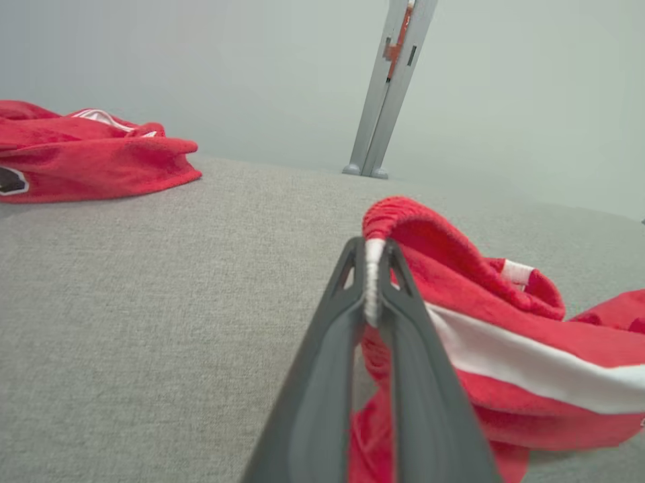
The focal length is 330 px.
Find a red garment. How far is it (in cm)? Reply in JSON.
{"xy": [19, 153], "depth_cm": 21.8}
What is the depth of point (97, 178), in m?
0.254
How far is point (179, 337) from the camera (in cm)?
19.5
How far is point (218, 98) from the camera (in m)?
0.603
